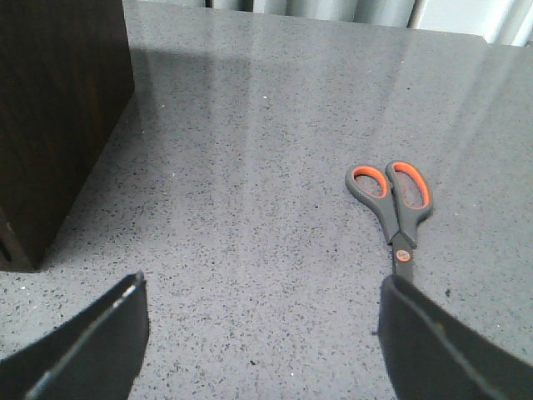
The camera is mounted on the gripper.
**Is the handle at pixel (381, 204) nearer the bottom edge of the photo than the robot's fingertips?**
no

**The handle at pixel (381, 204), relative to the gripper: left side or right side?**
right

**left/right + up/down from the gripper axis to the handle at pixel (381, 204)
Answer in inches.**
right: 4.1 in / down: 2.7 in

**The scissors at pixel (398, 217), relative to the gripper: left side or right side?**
right

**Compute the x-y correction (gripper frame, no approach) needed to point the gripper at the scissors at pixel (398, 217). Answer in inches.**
right: 4.6 in / down: 3.0 in

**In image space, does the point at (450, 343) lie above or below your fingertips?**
below

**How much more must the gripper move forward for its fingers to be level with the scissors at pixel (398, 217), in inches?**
roughly 9.0 in

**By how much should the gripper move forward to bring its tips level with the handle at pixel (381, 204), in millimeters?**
roughly 237 mm

